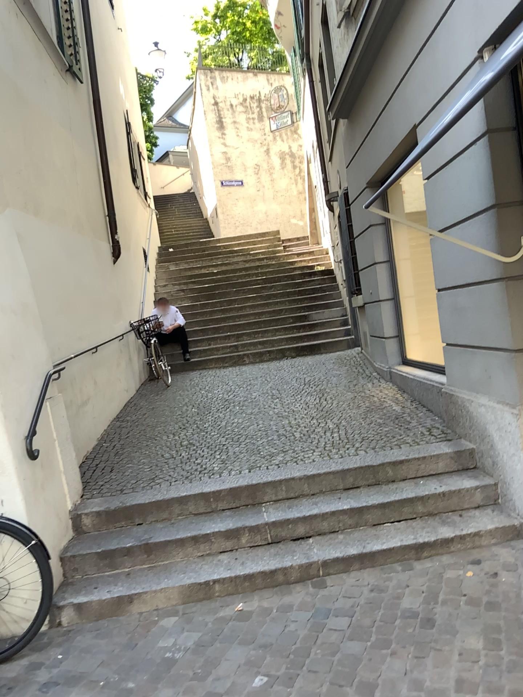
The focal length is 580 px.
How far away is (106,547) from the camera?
3.47 metres

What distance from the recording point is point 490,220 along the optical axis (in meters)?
3.32

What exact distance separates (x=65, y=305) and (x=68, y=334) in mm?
268

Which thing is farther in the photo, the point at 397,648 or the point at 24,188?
the point at 24,188

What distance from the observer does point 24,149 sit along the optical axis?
177 inches

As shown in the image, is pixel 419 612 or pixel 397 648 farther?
pixel 419 612

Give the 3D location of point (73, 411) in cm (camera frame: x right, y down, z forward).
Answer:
(-146, 50, 448)

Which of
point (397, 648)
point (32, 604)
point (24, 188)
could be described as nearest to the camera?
point (397, 648)

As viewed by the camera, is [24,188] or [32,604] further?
[24,188]

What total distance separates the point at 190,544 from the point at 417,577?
4.35 feet

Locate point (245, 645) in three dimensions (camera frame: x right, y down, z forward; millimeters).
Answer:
(-80, 1374, 2670)

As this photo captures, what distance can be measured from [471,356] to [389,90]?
235cm

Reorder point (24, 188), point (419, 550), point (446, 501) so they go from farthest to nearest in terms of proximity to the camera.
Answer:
point (24, 188), point (446, 501), point (419, 550)

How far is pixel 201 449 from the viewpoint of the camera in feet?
15.4

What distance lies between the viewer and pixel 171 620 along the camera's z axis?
2965 mm

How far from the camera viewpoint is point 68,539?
3547 mm

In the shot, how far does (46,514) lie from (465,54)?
351 cm

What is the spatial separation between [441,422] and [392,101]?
2572mm

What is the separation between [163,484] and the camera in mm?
3975

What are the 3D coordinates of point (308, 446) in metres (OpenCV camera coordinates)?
(0.34, 0.76, 4.43)

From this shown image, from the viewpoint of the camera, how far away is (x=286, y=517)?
140 inches

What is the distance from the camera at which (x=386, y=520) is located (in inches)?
140

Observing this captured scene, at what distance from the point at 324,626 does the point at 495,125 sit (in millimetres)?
2745
